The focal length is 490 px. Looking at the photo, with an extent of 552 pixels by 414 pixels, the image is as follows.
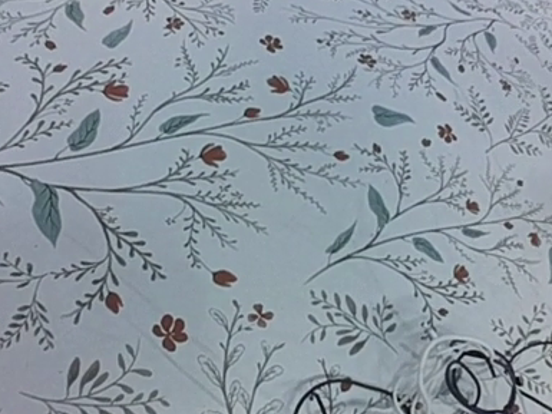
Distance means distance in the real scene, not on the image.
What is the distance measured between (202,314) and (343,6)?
0.278m

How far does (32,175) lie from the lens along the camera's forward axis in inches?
9.64

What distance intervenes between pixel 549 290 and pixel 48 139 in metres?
0.333

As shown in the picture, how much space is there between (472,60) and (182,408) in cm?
35.9

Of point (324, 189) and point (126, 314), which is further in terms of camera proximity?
point (324, 189)

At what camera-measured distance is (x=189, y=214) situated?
0.258 m

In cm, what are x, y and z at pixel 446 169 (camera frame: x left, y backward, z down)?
(-11.7, -32.1, -2.6)

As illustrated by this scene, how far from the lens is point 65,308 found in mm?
218

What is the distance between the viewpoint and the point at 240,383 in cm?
22.3

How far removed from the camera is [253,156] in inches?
11.23

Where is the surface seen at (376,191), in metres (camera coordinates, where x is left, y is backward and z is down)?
(-0.062, -0.296, -0.010)

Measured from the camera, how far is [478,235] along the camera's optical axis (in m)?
0.301

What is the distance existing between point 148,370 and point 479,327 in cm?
18.8

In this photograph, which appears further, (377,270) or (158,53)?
(158,53)

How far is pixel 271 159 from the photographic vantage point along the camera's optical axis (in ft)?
0.945

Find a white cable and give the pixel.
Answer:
(423, 384)

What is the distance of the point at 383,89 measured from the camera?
342 millimetres
